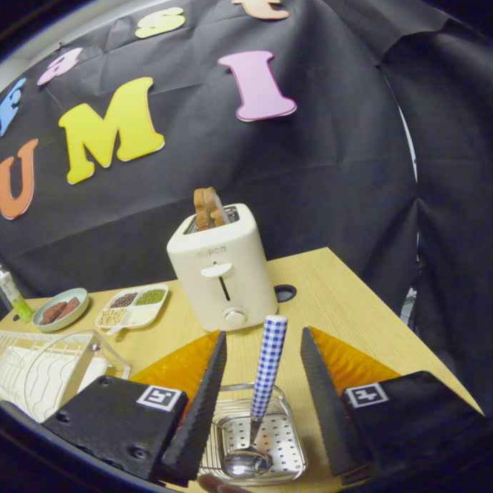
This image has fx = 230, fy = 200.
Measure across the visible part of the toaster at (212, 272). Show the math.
True size: about 11.1 cm
Opposite edges: (180, 282), (265, 258)
Size in the image = sqrt((265 - 180)^2 + (282 - 258)^2) = 88 px
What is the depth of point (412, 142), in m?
0.512
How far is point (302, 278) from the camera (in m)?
0.439
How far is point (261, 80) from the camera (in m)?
0.465
